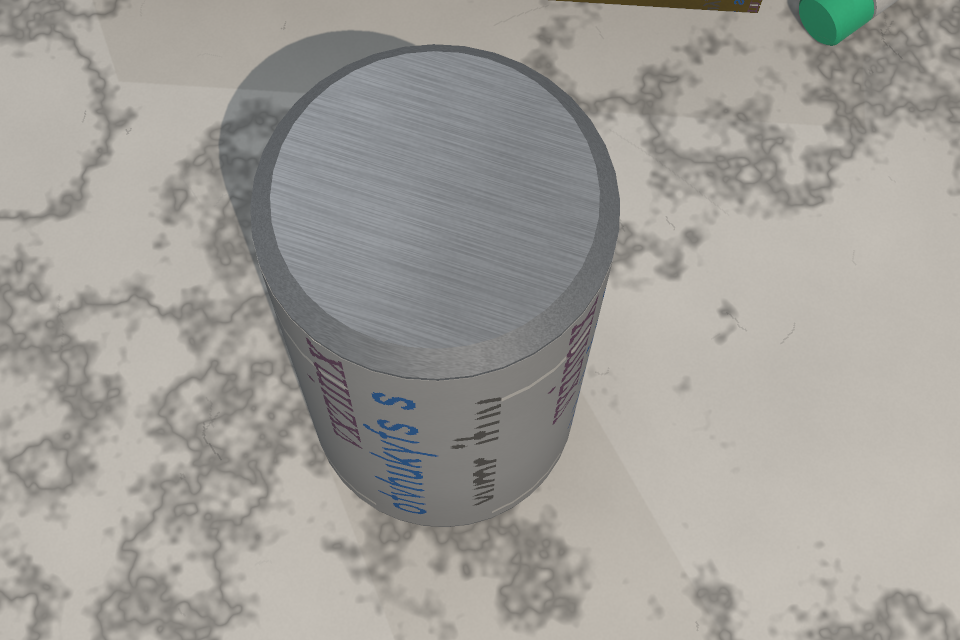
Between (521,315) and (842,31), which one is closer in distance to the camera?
(521,315)

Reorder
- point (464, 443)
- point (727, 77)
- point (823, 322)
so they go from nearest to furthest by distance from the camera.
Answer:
1. point (464, 443)
2. point (823, 322)
3. point (727, 77)

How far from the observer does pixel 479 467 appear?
11.65 inches

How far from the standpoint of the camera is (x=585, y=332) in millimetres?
260

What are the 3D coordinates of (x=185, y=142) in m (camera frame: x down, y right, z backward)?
(-0.049, -0.081, -0.386)

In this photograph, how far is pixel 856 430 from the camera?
0.358m

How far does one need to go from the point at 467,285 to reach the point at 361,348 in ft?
0.069

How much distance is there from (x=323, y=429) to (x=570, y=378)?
0.063 metres

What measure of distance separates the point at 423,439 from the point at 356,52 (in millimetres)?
161

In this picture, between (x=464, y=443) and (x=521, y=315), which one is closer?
(x=521, y=315)

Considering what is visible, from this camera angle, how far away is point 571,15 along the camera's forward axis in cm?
40.2

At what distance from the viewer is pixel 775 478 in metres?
0.354

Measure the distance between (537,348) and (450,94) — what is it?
0.050 metres

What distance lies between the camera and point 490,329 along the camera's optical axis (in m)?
0.237

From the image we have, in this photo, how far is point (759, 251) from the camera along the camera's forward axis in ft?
1.234

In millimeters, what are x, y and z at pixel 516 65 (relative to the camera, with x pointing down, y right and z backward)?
(-47, 7, -258)

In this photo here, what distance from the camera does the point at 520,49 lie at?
39.8 centimetres
